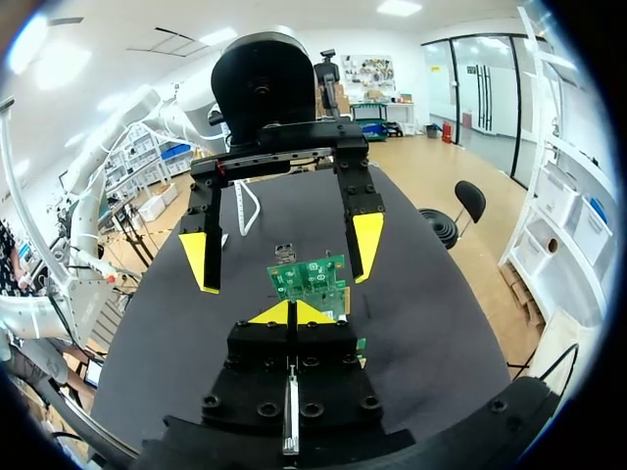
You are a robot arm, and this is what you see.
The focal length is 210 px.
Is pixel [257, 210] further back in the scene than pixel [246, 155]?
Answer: yes
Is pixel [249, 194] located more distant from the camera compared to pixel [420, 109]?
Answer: no
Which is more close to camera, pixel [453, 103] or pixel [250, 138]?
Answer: pixel [250, 138]
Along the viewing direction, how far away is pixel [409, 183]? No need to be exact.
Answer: 206 cm
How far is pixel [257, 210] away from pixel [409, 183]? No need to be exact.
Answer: 207 cm
